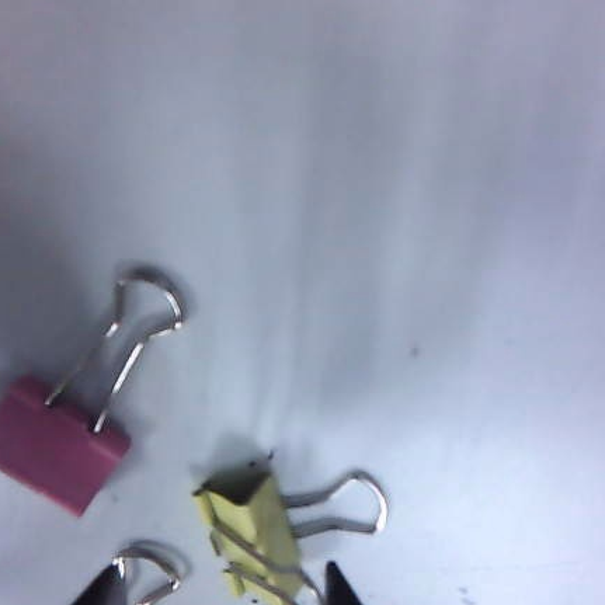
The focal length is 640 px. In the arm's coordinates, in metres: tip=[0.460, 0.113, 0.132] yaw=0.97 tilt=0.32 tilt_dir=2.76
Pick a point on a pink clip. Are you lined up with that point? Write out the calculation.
Pink clip: pixel (55, 441)
Spot straight below the gripper: (259, 461)
Error right in the image: about -0.040 m
Error up in the image: about 0.005 m
Image right, in the arm's axes = (cos(yaw), sin(yaw)) = (cos(0.97), sin(0.97)) = (0.565, 0.825)
Image up, in the arm's axes = (-sin(yaw), cos(yaw)) = (-0.825, 0.565)
Move = error right * image right + error up * image up = -0.040 * (0.565, 0.825) + 0.005 * (-0.825, 0.565) = (-0.027, -0.030) m
Goal = tip + move = (0.460, 0.113) + (-0.027, -0.030) = (0.433, 0.083) m
Distance to move = sqrt((-0.027)^2 + (-0.030)^2) = 0.040 m
Lined up (within 0.02 m)? 0.040 >= 0.02, so no
